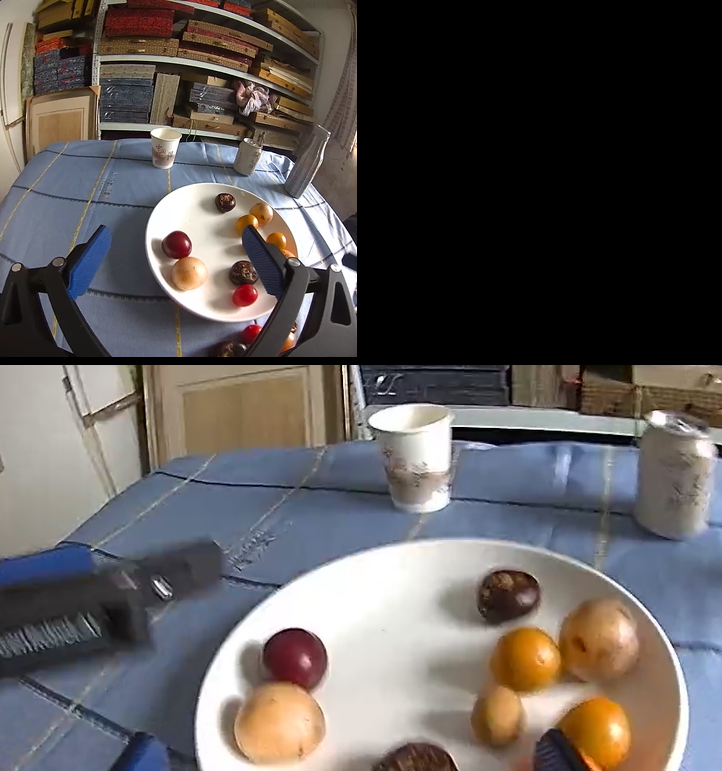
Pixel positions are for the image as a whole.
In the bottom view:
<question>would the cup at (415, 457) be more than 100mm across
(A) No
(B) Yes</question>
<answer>A</answer>
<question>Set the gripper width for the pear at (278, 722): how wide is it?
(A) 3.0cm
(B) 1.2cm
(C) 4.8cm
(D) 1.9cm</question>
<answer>C</answer>
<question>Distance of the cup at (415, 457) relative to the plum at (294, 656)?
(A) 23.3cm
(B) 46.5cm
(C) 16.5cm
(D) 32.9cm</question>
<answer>A</answer>
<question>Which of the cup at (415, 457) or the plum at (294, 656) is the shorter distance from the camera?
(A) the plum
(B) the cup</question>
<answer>A</answer>
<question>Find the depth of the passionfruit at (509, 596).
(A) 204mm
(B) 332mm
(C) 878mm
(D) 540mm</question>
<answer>B</answer>
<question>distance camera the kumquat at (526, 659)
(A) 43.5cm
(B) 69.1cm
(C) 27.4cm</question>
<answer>C</answer>
